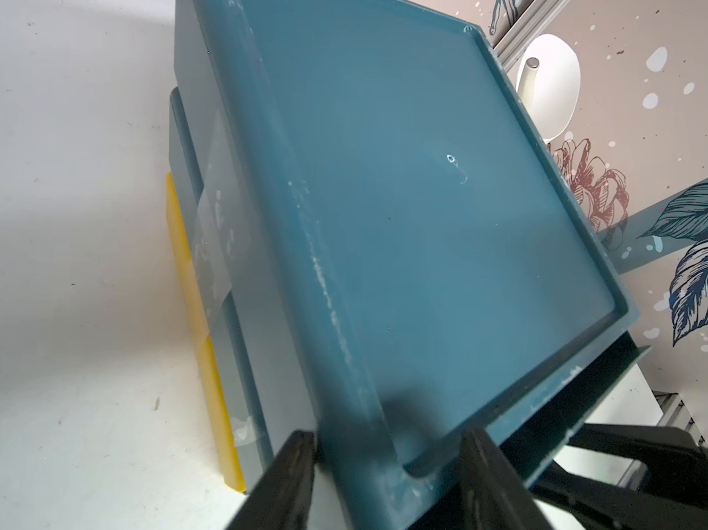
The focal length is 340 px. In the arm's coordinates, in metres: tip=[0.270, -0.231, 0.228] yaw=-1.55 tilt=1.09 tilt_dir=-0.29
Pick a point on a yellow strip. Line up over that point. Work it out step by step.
Yellow strip: pixel (223, 461)
Where the gripper would land: (389, 441)
Offset right in the image: about -0.014 m
Offset up in the image: about -0.004 m
Image right, in the arm's axes = (cos(yaw), sin(yaw)) = (cos(-1.55), sin(-1.55)) = (0.021, -1.000)
Image up, in the arm's axes = (-sin(yaw), cos(yaw)) = (1.000, 0.021)
Move = offset right * image right + offset up * image up = -0.014 * (0.021, -1.000) + (-0.004) * (1.000, 0.021) = (-0.004, 0.014) m
Target = tip + move = (0.270, -0.231) + (-0.004, 0.014) = (0.266, -0.217) m
Distance to move = sqrt((-0.004)^2 + 0.014^2) = 0.015 m
Lined up already (within 0.02 m)? 0.015 < 0.02, so yes
